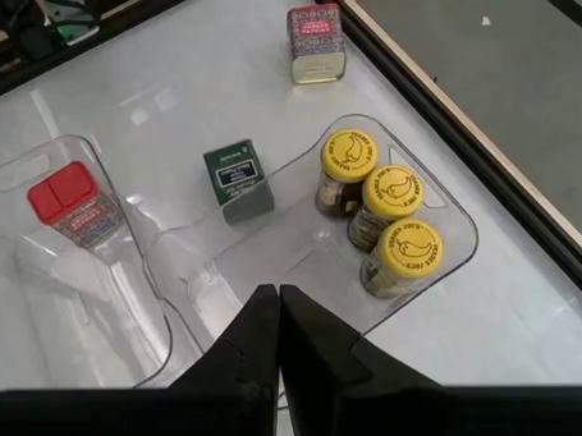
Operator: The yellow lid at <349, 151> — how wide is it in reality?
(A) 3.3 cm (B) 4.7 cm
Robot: B
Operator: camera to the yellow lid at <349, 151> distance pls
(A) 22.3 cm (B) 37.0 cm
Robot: B
